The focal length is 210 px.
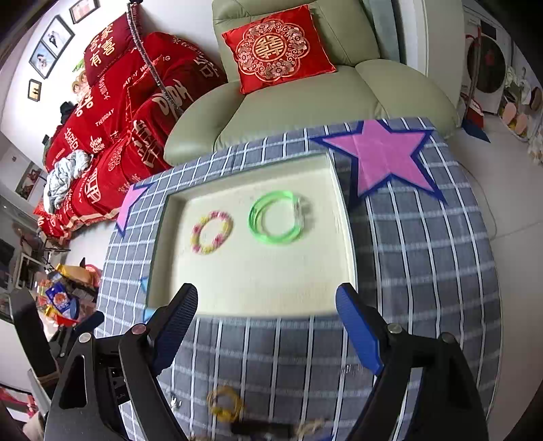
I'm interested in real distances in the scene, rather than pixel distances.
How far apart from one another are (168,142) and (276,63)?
521 millimetres

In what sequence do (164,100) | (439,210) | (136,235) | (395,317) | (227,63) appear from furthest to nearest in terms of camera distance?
(227,63) > (164,100) > (136,235) > (439,210) > (395,317)

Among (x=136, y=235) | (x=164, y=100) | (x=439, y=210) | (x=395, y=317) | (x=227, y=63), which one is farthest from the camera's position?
(x=227, y=63)

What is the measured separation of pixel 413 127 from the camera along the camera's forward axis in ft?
0.90

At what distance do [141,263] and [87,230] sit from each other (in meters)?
2.24

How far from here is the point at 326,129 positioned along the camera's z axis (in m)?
0.34

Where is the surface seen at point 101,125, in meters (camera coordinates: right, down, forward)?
(-1.395, -0.901, 1.174)

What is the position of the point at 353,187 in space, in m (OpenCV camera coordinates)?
(0.122, -0.063, 0.271)

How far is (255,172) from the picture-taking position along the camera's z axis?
0.31m

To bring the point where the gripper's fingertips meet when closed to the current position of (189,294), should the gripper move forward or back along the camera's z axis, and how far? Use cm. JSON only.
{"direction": "back", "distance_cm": 2.9}

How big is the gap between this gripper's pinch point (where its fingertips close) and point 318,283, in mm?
123

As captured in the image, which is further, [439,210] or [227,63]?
[227,63]

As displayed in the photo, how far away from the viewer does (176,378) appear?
23.4 cm

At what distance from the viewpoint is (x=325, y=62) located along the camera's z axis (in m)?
0.59

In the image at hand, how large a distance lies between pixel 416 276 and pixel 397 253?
3.9 cm

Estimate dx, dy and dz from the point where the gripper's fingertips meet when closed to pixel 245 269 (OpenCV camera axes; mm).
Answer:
(-28, 13, 142)

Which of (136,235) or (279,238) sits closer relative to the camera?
(279,238)

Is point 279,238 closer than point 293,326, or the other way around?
point 293,326

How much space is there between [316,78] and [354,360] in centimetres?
82.2

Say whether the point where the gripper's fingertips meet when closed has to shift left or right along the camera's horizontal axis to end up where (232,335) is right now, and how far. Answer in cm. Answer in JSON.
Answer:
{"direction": "left", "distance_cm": 4.4}

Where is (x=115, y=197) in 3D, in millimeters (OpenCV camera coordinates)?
(-1005, -228, 1120)

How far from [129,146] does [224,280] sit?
106.3 centimetres

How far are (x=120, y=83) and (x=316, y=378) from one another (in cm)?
180.1

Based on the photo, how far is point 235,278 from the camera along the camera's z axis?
270 mm

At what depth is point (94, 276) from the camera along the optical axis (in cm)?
72.8

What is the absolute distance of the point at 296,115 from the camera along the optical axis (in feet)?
1.72

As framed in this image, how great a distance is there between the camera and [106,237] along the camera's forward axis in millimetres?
1468
